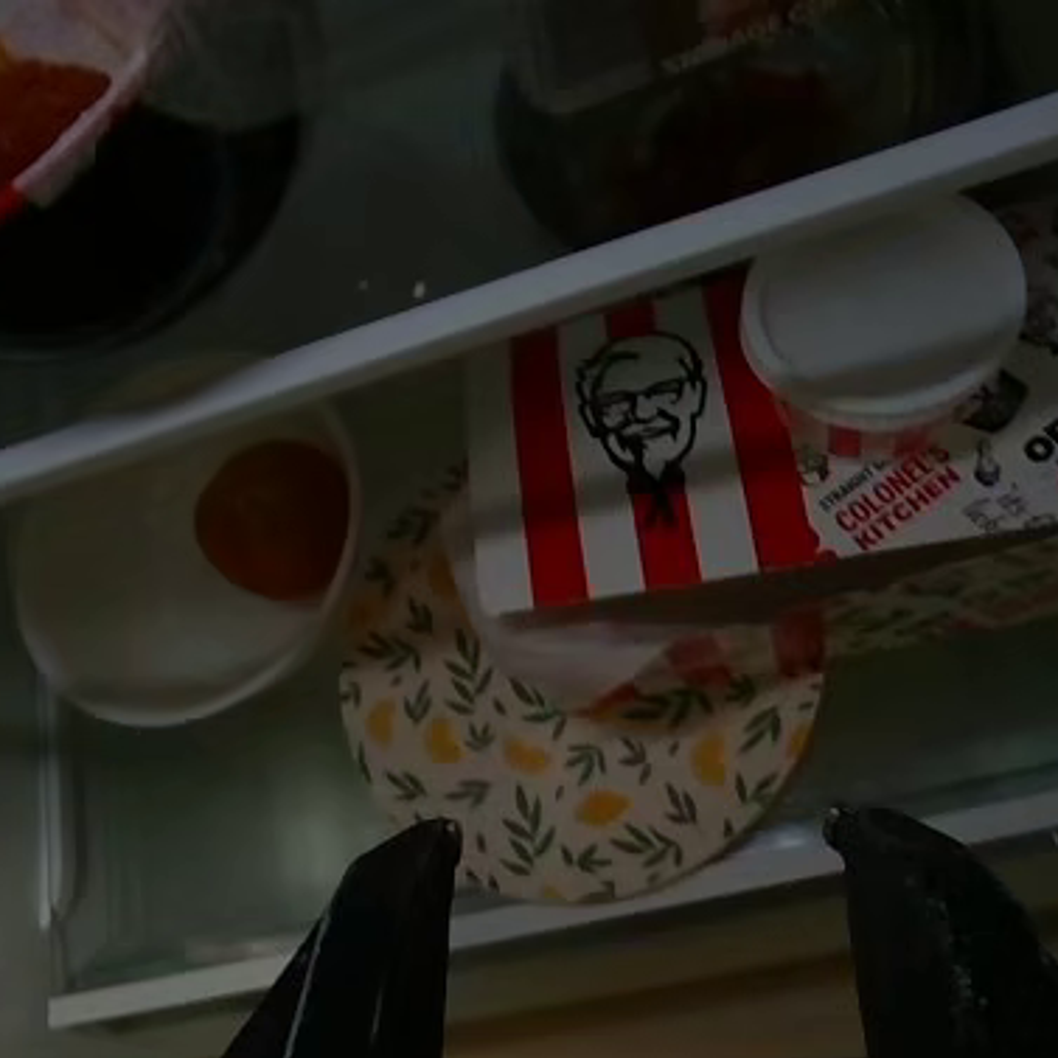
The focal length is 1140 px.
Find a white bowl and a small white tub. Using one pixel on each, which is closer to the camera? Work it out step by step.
White bowl: at (183, 576), depth ~ 46.5 cm
Small white tub: at (882, 307), depth ~ 29.1 cm
Compare the depths: 29.1 < 46.5
Closer to the camera: small white tub
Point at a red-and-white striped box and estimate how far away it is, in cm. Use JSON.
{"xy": [770, 464], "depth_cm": 31.1}
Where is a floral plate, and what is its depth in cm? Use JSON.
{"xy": [573, 761], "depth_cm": 41.1}
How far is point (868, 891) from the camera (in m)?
0.10
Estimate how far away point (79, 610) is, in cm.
45.8
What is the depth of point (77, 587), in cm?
45.9
